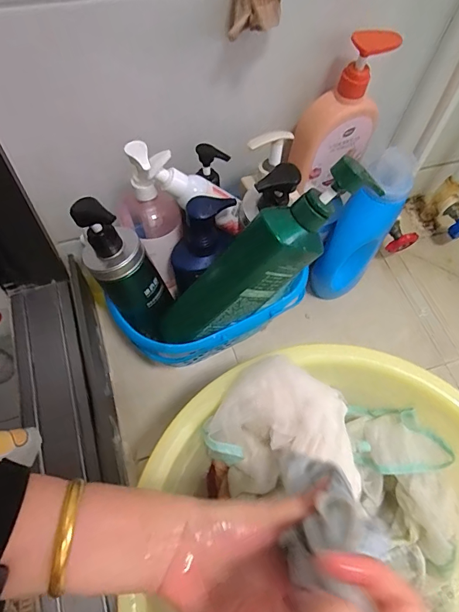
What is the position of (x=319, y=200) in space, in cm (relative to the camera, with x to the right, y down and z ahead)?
(8.3, -9.6, 38.0)

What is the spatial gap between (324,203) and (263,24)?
16.7 centimetres

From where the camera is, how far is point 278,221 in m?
0.389

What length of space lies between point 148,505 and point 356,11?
497 mm

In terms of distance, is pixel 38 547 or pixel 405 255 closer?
pixel 38 547

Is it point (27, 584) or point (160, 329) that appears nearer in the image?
point (27, 584)

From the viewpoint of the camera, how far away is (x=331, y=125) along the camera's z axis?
0.474 meters

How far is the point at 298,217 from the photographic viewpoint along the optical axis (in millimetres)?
389

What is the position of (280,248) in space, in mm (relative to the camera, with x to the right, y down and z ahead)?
(48, -53, 388)

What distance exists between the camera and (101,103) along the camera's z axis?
46.0 centimetres

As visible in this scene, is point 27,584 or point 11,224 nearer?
point 27,584

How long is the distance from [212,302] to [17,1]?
0.305 metres

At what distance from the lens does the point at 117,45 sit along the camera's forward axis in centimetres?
40.7

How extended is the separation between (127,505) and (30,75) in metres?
0.405

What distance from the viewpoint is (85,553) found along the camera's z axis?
248 millimetres

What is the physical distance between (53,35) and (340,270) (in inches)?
16.40

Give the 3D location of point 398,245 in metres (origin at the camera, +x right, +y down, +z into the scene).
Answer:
(0.265, -0.095, 0.652)

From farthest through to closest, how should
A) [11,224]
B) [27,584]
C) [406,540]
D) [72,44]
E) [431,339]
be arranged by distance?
[431,339] > [11,224] > [406,540] > [72,44] > [27,584]

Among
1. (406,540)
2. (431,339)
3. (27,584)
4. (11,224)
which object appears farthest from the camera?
(431,339)

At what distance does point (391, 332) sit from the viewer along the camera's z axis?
25.79 inches

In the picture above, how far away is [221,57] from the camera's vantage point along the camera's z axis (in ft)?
1.371

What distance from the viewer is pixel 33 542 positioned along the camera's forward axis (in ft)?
0.777
